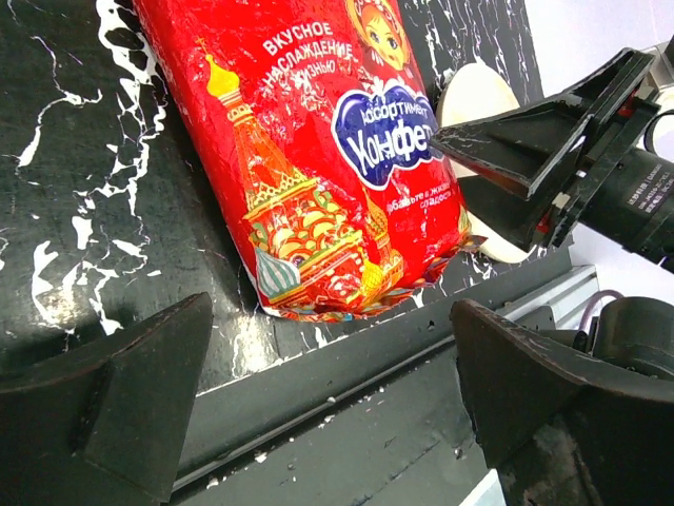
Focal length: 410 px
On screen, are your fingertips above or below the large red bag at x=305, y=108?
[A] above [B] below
B
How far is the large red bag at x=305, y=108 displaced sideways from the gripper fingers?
left 1.6 cm
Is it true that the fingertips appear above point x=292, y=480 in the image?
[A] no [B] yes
B
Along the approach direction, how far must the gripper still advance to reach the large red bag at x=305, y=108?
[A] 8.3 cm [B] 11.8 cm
B
